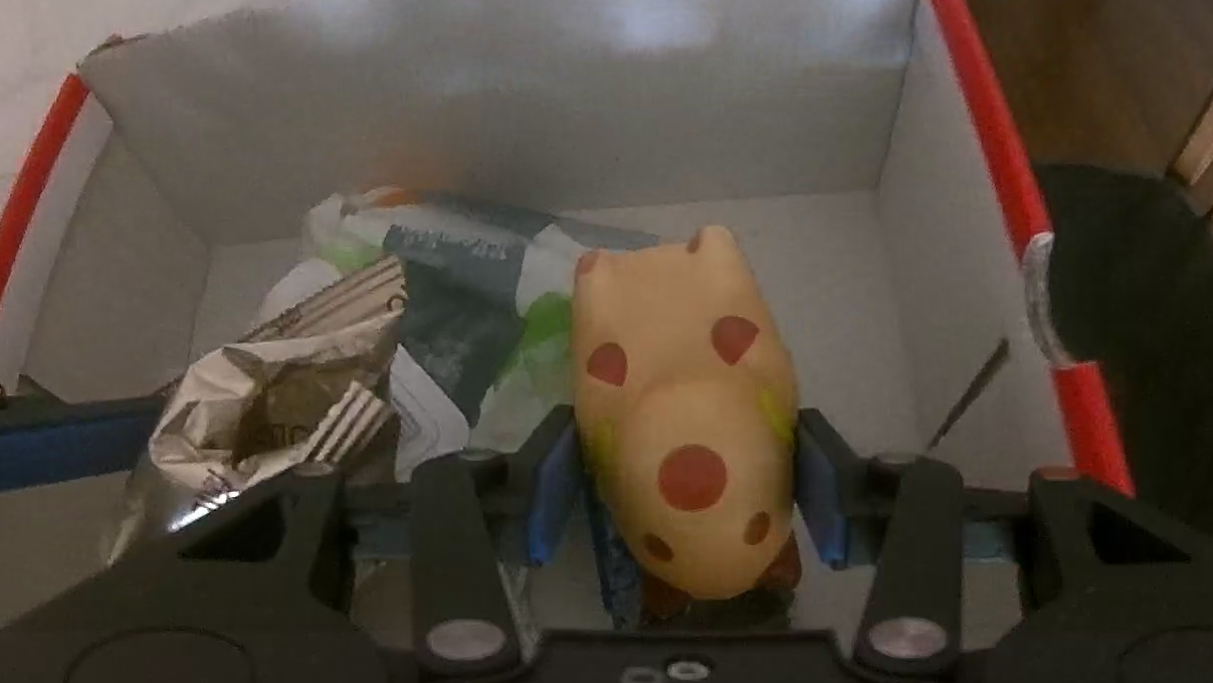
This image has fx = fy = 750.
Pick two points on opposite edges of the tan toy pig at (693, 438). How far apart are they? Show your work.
Actual size ≈ 6.7 cm
Opposite edges: (655, 247), (725, 597)
Size in pixels = √((725 - 655)² + (597 - 247)²) = 357 px
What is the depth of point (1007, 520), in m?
0.084
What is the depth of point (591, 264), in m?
0.148
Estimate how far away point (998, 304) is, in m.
0.160
